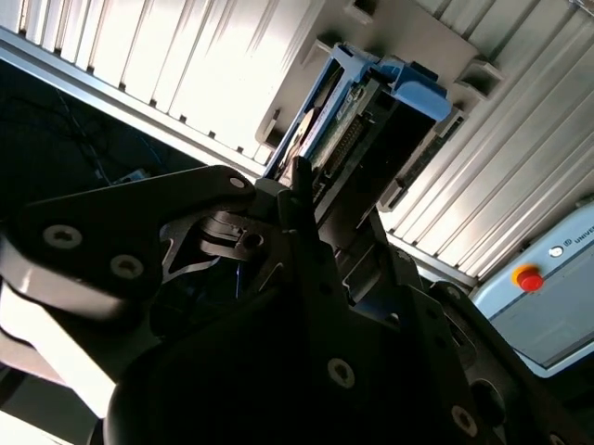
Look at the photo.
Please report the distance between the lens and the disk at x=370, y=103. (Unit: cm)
12.5
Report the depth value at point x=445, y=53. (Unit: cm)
40.2
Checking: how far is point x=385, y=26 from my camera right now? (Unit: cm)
39.3
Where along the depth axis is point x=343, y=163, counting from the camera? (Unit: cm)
13.2
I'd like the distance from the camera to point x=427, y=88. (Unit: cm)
11.6
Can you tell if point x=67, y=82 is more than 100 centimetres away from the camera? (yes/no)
no
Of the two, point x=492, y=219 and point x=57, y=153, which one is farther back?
point x=57, y=153
